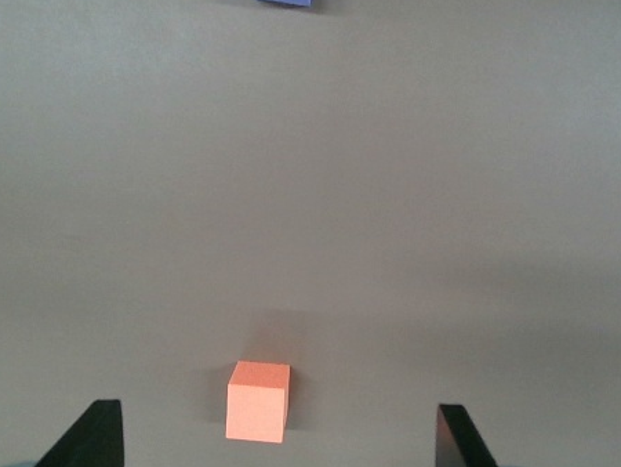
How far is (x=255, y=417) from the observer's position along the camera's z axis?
57.1 cm

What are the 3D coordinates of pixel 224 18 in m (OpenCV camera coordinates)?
(-0.089, -0.221, 0.544)

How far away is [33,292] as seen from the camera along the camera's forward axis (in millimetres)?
615

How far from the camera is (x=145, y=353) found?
62.4 centimetres

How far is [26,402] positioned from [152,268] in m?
0.23

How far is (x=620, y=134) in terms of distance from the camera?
1.803 ft

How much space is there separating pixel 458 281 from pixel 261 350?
9.30 inches

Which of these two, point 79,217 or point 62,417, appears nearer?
point 79,217

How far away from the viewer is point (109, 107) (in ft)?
1.86

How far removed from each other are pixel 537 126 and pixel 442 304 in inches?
8.53

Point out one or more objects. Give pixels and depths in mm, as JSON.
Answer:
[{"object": "orange block", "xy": [258, 401], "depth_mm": 567}]

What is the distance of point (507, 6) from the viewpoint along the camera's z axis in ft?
1.73

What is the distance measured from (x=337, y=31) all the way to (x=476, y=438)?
19.23 inches

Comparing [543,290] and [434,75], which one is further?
[543,290]

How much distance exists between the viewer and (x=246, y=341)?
616mm

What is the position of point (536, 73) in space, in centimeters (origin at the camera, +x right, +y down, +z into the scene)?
(23.3, -16.5, 54.1)

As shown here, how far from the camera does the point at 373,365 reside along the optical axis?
2.019 feet
